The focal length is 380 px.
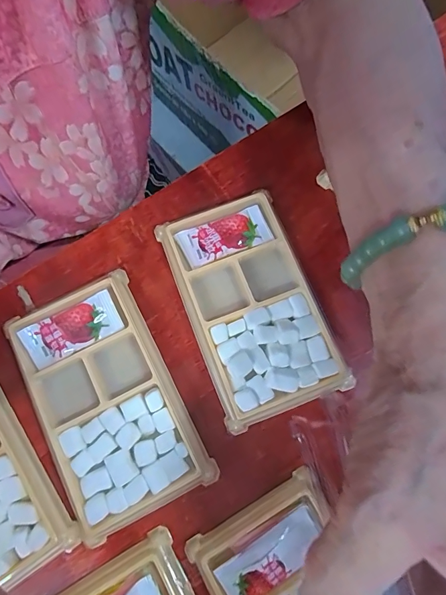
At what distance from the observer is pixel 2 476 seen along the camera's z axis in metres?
0.20

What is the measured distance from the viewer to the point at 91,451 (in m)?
0.21

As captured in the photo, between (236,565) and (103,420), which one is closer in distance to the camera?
(236,565)

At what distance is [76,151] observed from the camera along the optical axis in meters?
0.24

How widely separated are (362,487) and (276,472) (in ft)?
0.37

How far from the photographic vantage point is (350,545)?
4.30 inches

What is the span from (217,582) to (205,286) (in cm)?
15.9

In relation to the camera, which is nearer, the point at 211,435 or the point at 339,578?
the point at 339,578

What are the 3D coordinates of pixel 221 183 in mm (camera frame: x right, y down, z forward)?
(-1, -79, 262)

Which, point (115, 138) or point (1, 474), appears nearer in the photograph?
point (1, 474)

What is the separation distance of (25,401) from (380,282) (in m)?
0.21

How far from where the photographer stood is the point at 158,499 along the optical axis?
0.675ft

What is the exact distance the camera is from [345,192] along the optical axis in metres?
0.19

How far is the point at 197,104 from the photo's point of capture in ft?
1.96

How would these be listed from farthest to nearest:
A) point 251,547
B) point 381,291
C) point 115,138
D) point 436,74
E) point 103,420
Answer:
point 115,138, point 103,420, point 251,547, point 436,74, point 381,291

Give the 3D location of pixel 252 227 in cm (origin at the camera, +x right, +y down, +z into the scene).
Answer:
(1.9, -4.5, 24.1)

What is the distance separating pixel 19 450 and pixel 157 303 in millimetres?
114

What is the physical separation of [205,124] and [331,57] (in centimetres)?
48.2

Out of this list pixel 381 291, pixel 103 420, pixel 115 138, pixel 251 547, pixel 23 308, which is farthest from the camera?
pixel 115 138

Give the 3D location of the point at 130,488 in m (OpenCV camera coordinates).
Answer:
(-0.050, 0.104, 0.206)

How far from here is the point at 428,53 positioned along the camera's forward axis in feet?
0.59

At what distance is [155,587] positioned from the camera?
191 mm
